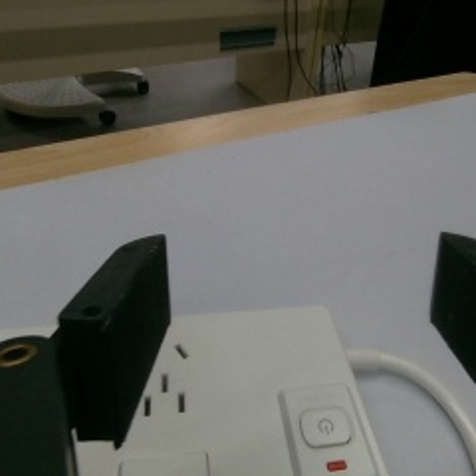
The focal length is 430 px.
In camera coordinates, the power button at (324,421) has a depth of 16.0cm.
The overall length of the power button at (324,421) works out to 1.8cm.
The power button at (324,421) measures 1.2cm across.
